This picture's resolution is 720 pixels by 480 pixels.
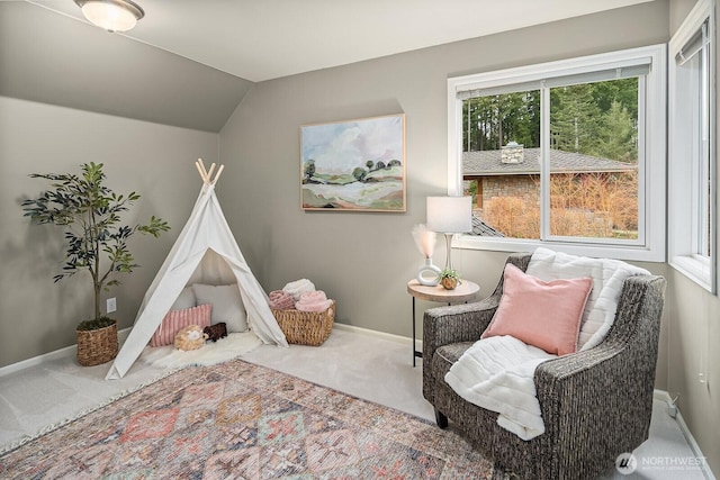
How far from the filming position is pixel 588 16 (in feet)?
8.77

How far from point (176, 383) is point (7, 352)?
53.0 inches

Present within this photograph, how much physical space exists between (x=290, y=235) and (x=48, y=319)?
6.94ft

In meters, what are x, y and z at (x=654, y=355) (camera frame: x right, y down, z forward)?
(1.41, 0.55, 1.92)

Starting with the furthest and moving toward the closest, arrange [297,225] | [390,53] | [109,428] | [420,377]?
[297,225] → [390,53] → [420,377] → [109,428]

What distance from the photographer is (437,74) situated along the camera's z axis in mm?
3244

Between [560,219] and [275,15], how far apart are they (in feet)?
8.04

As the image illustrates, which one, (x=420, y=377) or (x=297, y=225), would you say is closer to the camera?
(x=420, y=377)

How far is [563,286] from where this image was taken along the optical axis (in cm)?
211

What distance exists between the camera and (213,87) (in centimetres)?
393

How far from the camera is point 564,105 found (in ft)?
9.41

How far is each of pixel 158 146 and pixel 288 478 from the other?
3.33 meters

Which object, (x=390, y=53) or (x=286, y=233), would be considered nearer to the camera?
(x=390, y=53)

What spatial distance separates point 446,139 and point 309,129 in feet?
4.50

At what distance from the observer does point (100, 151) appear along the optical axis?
3.47 meters

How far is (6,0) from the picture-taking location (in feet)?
7.97

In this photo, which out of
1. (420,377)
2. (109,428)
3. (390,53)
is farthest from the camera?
(390,53)

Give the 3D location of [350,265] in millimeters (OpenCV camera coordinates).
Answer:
(-90, 245, 3795)

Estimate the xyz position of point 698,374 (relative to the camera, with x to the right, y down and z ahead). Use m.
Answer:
(1.69, 0.68, 2.01)

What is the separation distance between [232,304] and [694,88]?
12.1 feet

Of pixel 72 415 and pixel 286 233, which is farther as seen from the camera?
pixel 286 233

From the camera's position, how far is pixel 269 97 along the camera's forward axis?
4160 millimetres

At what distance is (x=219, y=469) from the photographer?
1.90 m
